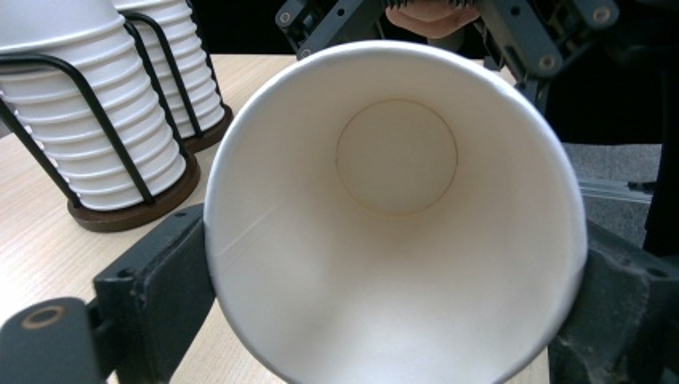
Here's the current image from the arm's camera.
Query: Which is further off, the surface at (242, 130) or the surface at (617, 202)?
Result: The surface at (617, 202).
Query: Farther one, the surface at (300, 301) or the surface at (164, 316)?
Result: The surface at (300, 301).
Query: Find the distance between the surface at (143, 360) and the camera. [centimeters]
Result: 6.3 cm.
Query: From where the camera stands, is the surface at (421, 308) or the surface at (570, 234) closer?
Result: The surface at (570, 234).
